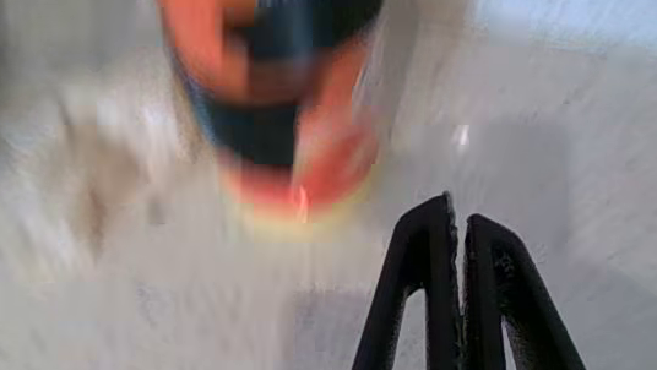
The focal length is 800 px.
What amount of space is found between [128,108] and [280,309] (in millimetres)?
83

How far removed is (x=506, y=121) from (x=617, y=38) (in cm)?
5.9

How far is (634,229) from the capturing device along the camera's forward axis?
10.38 inches

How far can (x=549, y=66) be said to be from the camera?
0.297 metres

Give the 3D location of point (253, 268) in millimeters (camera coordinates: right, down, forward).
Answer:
(-24, 28, 258)

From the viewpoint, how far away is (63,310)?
25.2 cm

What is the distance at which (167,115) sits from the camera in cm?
26.7

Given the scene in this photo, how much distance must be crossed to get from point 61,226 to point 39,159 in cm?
2.6

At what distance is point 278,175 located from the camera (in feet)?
0.768

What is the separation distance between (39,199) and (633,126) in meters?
0.207

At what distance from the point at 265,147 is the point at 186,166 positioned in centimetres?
5.7

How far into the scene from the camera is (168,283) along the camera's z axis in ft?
0.840

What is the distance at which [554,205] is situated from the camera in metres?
0.268

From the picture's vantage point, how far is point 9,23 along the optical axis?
0.973 feet

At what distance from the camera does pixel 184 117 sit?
0.880ft

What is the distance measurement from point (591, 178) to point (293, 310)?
11.3cm

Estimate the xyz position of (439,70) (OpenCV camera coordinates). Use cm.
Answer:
(4.1, -4.1, 29.7)

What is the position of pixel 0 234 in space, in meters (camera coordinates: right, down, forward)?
(-0.106, 0.017, 0.264)
